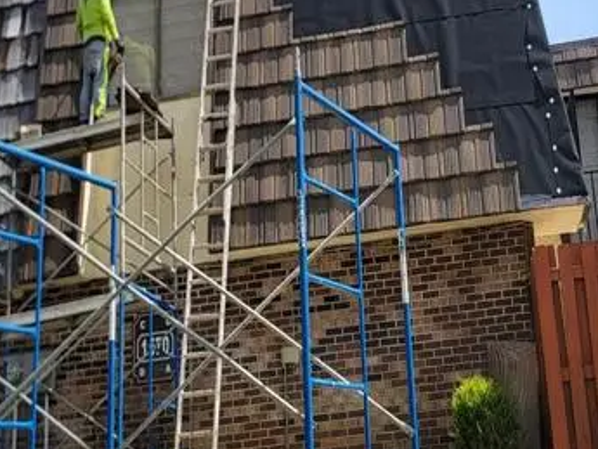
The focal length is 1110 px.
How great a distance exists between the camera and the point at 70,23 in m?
11.3

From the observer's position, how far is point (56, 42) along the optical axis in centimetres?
1121

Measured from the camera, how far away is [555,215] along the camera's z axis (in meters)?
9.56

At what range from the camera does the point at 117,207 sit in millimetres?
7380

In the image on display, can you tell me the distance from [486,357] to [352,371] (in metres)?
1.11

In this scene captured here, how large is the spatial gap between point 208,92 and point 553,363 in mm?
4101

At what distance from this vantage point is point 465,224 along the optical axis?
31.2 ft

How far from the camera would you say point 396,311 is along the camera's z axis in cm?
949

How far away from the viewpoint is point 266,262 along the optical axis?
9987 mm

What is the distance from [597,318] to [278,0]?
14.4ft

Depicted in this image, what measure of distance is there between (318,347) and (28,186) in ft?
11.1

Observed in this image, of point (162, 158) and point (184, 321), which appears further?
point (162, 158)

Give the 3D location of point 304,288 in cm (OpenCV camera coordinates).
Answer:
(2, 29, 509)

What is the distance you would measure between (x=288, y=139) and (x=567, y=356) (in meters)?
3.15

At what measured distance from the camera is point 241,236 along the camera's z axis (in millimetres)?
9796

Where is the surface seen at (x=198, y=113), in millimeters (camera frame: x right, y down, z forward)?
(-977, -1079, 10706)

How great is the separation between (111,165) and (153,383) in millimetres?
2263

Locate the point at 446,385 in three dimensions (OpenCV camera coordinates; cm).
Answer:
(120, 132, 917)

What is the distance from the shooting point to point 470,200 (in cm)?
941
